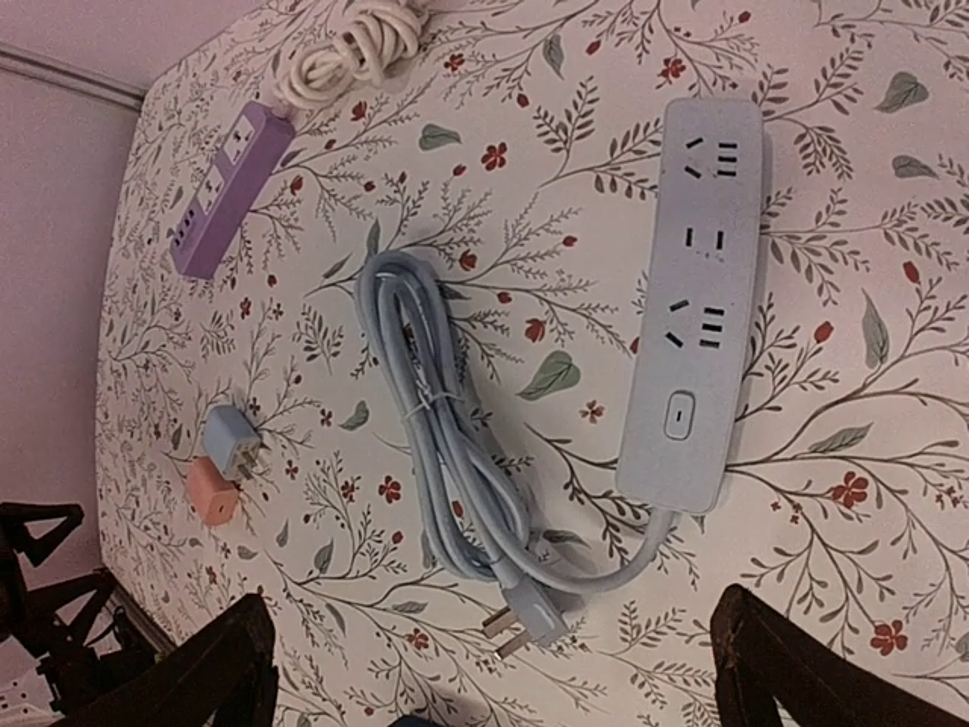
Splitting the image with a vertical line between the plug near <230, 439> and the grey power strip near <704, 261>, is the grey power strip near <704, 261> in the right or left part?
right
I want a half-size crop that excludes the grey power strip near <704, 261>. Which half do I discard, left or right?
right
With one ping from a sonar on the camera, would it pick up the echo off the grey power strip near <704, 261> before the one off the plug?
yes
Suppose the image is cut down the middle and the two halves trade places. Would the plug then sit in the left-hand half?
no
